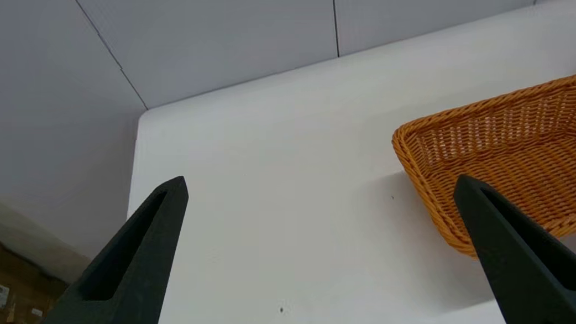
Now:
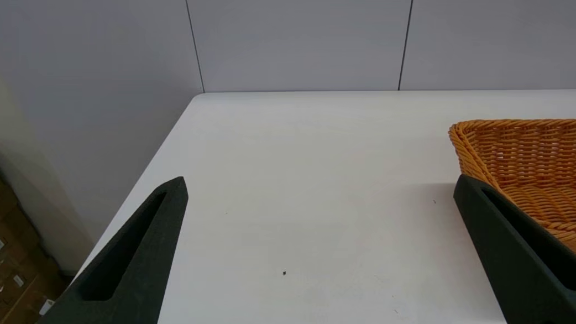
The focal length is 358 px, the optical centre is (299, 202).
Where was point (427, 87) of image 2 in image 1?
[366, 47]
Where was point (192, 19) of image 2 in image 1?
[108, 46]
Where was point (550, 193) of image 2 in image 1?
[489, 165]
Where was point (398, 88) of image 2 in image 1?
[337, 53]
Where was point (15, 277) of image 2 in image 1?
[32, 310]
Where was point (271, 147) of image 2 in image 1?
[233, 169]
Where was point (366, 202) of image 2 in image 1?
[333, 213]
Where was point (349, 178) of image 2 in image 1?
[313, 189]
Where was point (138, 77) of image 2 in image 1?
[75, 114]
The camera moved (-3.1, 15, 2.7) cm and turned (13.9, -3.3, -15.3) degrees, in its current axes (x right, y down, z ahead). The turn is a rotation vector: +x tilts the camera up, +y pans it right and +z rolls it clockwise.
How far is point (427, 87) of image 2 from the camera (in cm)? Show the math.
Same point in image 1: (366, 47)
Lens distortion: small
With the camera's turn undone = (366, 47) rotated by (-13.9, 3.3, 15.3) degrees = (408, 164)
Shift in y = 164 - 87 = 77 px
Pixels from centre = 164 - 202 = -38 px
Depth = (focal length · move down - pixels from centre · move ahead) / shift = (358 · 15 - (-38) · 2.7) / 77 = (5370 - (-102.6)) / 77 = 5472.6 / 77 = 71.1 cm
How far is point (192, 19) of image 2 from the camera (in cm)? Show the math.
Same point in image 1: (108, 46)
Lens distortion: small
With the camera's turn undone = (108, 46) rotated by (-13.9, 3.3, 15.3) degrees = (179, 106)
Shift in y = 106 - 19 = 87 px
Pixels from centre = 106 - 202 = -96 px
Depth = (focal length · move down - pixels from centre · move ahead) / shift = (358 · 15 - (-96) · 2.7) / 87 = (5370 - (-259.2)) / 87 = 5629.2 / 87 = 64.7 cm
